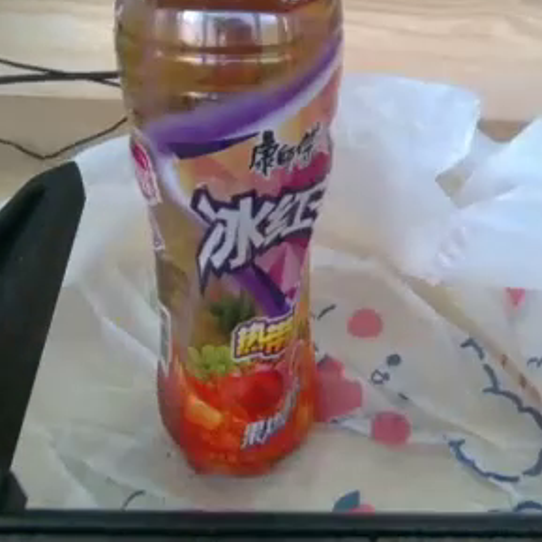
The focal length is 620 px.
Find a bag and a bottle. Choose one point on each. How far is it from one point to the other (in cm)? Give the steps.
Bag: pixel (509, 374), depth ~ 27.1 cm
Bottle: pixel (231, 205), depth ~ 16.6 cm
Difference across the image ~ 13.5 cm
Depth difference = 27.1 - 16.6 = 10.5 cm
Straight-line distance = sqrt(difference across the image**2 + depth difference**2) = sqrt(13.5**2 + 10.5**2) = 17.1 cm
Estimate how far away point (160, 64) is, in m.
0.15
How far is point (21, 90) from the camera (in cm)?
53.8
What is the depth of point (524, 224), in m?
0.24
